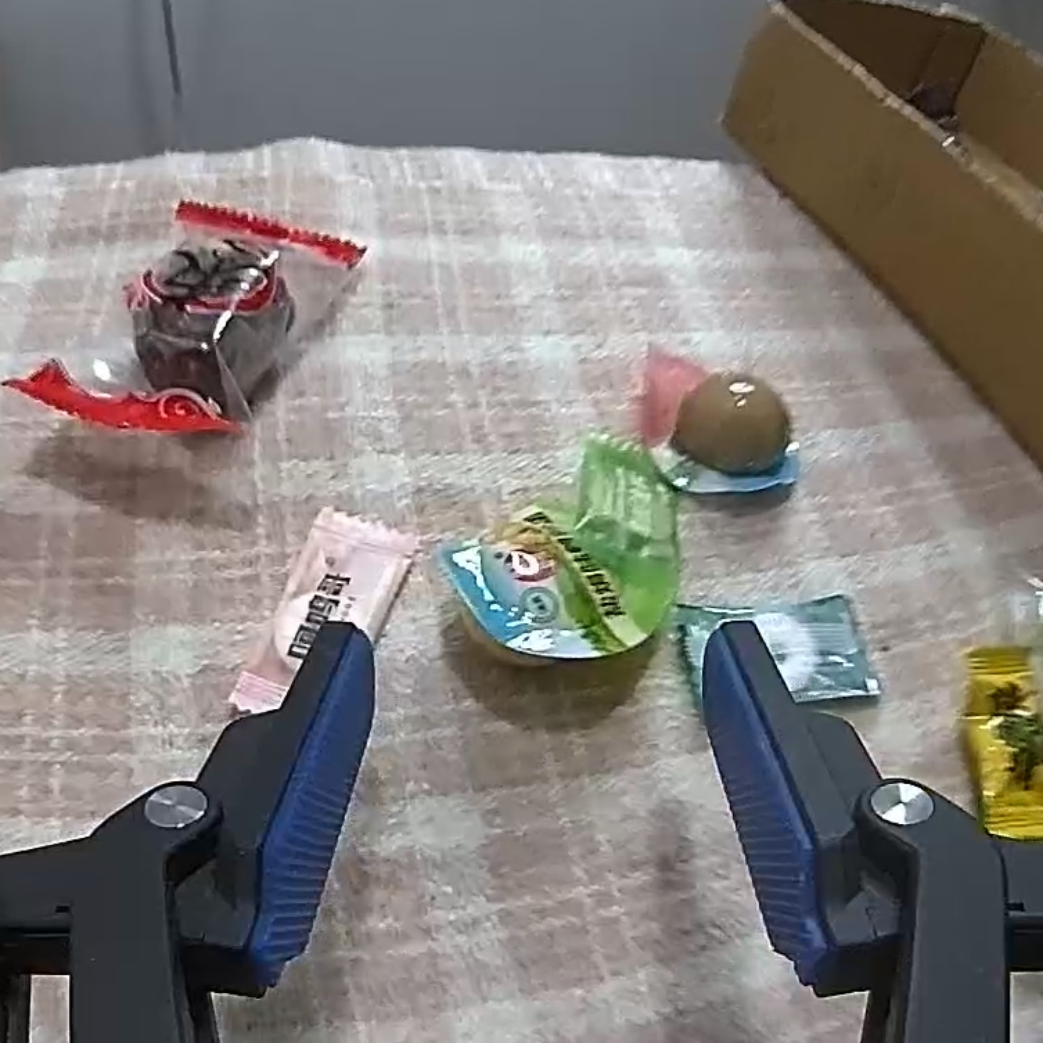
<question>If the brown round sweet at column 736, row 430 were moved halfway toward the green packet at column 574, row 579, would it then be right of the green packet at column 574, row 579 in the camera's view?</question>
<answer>yes</answer>
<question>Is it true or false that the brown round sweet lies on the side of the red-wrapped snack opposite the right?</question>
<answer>false</answer>
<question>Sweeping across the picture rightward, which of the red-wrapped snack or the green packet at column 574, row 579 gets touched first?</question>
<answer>the red-wrapped snack</answer>
